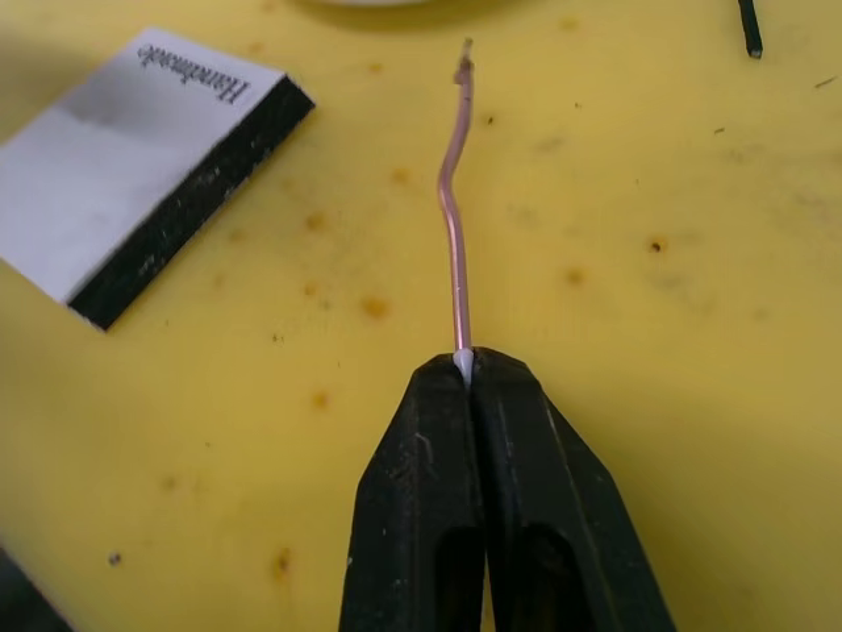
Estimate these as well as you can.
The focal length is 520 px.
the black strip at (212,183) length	8.6 cm
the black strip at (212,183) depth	14.0 cm
